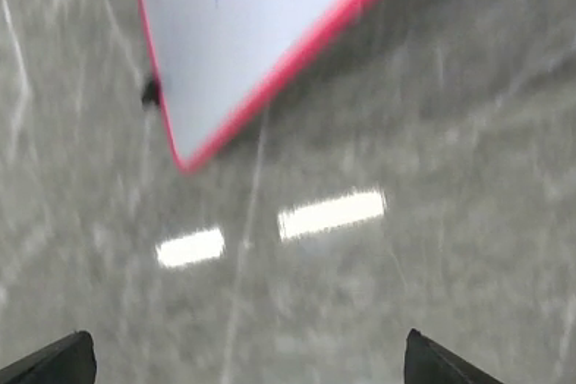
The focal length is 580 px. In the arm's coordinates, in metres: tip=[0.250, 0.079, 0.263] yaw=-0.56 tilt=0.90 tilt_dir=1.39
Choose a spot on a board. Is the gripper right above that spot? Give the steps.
Board: at (244, 5)
Where the gripper would land: (430, 281)
Error right in the picture ~ -0.078 m
Error up in the picture ~ 0.152 m
Picture right, in the arm's axes = (cos(yaw), sin(yaw)) = (cos(-0.56), sin(-0.56)) = (0.847, -0.531)
Picture up, in the arm's axes = (-sin(yaw), cos(yaw)) = (0.531, 0.847)
Move = error right * picture right + error up * picture up = -0.078 * (0.847, -0.531) + 0.152 * (0.531, 0.847) = (0.015, 0.170) m
Goal = tip + move = (0.250, 0.079) + (0.015, 0.170) = (0.265, 0.249) m
Distance to move = sqrt(0.015**2 + 0.170**2) = 0.171 m
Lined up (within 0.02 m)? 0.171 >= 0.02, so no
